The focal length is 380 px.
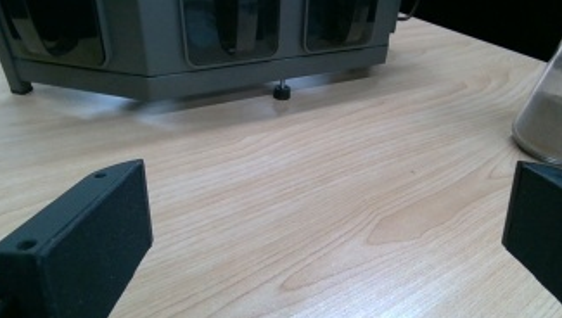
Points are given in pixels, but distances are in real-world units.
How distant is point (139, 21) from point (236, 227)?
0.170m

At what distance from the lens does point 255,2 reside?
0.284m

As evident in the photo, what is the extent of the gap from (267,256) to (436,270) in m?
0.095

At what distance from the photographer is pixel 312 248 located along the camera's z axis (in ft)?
0.711

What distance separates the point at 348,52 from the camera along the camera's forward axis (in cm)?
39.0

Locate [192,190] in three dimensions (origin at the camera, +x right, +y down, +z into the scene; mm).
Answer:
(-59, 21, 253)

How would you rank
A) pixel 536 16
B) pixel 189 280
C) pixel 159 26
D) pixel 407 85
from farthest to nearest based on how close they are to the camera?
1. pixel 536 16
2. pixel 407 85
3. pixel 159 26
4. pixel 189 280

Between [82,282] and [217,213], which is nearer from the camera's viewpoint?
[82,282]

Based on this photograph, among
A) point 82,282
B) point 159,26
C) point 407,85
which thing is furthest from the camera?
point 407,85

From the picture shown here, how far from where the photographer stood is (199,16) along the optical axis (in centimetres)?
29.6

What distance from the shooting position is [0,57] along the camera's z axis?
33.3 centimetres

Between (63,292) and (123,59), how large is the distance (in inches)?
10.61

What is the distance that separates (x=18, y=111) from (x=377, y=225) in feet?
1.031

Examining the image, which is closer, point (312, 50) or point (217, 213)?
point (217, 213)

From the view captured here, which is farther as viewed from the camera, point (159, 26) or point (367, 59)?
point (367, 59)

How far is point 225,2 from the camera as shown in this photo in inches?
11.44

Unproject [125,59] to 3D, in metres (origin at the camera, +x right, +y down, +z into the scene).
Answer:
(-0.123, -0.079, 0.297)

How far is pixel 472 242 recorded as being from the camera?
0.744 ft

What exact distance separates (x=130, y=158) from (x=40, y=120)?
10.2 centimetres

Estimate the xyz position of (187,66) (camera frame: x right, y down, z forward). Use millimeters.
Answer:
(-77, -77, 312)

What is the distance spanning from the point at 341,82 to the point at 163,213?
27.2cm

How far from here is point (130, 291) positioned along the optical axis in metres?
0.186

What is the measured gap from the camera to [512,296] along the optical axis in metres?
0.196
